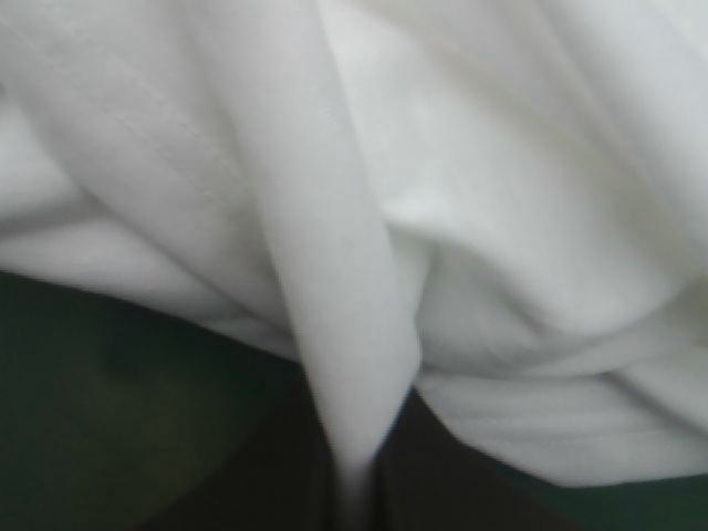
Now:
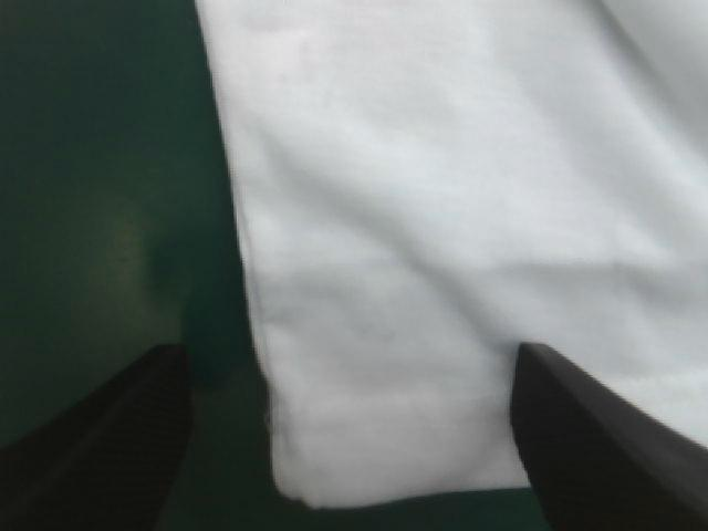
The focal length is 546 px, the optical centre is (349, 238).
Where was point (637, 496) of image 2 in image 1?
on the gripper
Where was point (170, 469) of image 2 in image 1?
on the gripper
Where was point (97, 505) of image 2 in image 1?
on the gripper
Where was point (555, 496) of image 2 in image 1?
on the gripper
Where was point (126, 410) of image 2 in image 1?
on the gripper
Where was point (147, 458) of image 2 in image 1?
on the gripper
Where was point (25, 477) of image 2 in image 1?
on the gripper
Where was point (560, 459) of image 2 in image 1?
on the gripper
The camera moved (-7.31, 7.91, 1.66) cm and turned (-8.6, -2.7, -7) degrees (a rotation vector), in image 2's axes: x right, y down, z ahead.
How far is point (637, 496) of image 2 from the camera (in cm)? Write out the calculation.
In image 1: it moves with the camera, so can't triangulate
Estimated depth ≈ 7.3 cm
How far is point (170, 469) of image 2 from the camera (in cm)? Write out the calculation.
In image 1: it moves with the camera, so can't triangulate
Estimated depth ≈ 10.9 cm
